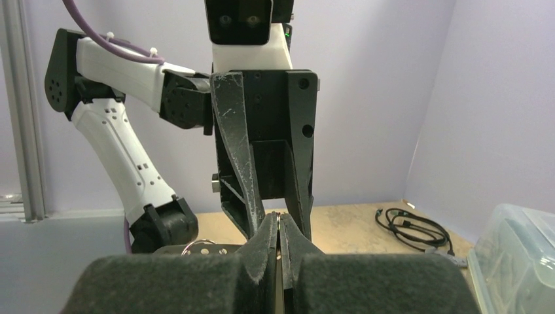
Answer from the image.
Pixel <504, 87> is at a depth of 27.4 inches.
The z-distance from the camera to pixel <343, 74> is 30.7 inches.
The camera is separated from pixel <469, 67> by 30.7 inches.
